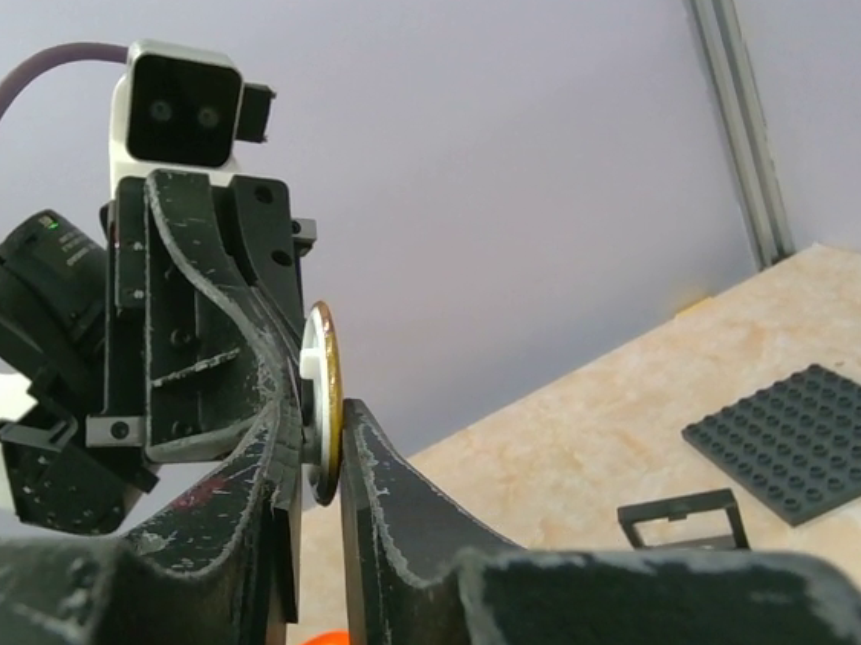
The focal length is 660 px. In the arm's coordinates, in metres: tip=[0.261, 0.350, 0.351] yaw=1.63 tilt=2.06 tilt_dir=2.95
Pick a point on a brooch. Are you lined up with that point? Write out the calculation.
Brooch: at (320, 396)
Going straight down, the gripper lands: below the picture
Error right in the picture ≈ 0.004 m
Error up in the picture ≈ -0.009 m (as if seen from straight overhead; perspective puts the point's pixel above the landing spot)
Picture right, in the arm's axes = (cos(yaw), sin(yaw)) = (cos(1.63), sin(1.63)) = (-0.059, 0.998)
Picture up, in the arm's axes = (-sin(yaw), cos(yaw)) = (-0.998, -0.059)
Move = error right * picture right + error up * picture up = 0.004 * (-0.059, 0.998) + (-0.009) * (-0.998, -0.059) = (0.009, 0.005) m
New position = tip + move = (0.261, 0.350) + (0.009, 0.005) = (0.270, 0.355) m
Length of the move = sqrt(0.009^2 + 0.005^2) = 0.010 m
Lined up (within 0.02 m)? 0.010 < 0.02, so yes
